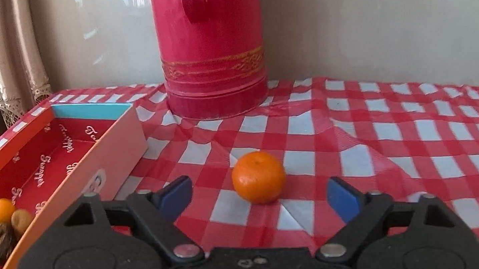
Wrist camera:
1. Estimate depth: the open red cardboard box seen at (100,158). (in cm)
around 17.6 centimetres
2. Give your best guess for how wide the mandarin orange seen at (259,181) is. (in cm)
around 4.2 centimetres
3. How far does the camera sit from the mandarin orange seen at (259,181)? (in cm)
around 17.2 centimetres
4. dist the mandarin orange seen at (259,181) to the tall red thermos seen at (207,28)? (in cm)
around 17.0 centimetres
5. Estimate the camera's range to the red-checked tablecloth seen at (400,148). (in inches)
around 8.9 inches
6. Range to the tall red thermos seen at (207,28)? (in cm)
around 24.8 centimetres
